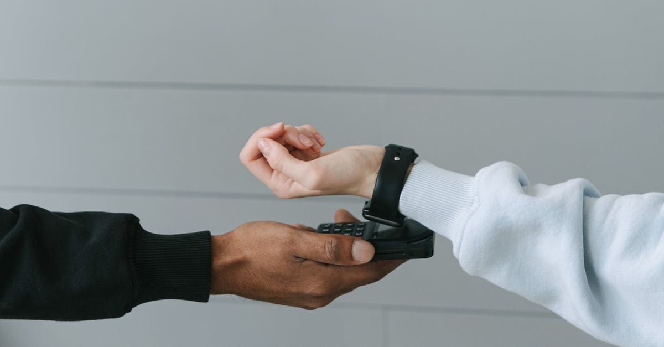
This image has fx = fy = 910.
<question>gripper aperture needed for the white ribbed cuff at (437,198)? Use a full sentence.</question>
<answer>The true width of the white ribbed cuff at (437,198) is 65 mm.</answer>
<question>For a 200 mm opening, is the black knit cuff at (171,267) narrow enough? (yes/no)</question>
<answer>Yes.</answer>
<question>What would a ruler say the smartwatch at (389,187) is, lengthwise? Use a full sentence.</question>
<answer>Lengthwise, the smartwatch at (389,187) comes in at around 75 mm.</answer>
<question>What's the as-the-crow-flies distance from the white ribbed cuff at (437,198) to the black knit cuff at (171,267)? Use a full sentence.</question>
<answer>A string stretched from the white ribbed cuff at (437,198) to the black knit cuff at (171,267) would measure 280 mm.</answer>
<question>Can you estimate how far the smartwatch at (389,187) is from the black payment terminal at (388,237)? Use a full sentence.</question>
<answer>Taking depth into account, the black payment terminal at (388,237) and the smartwatch at (389,187) are 71 mm apart.</answer>
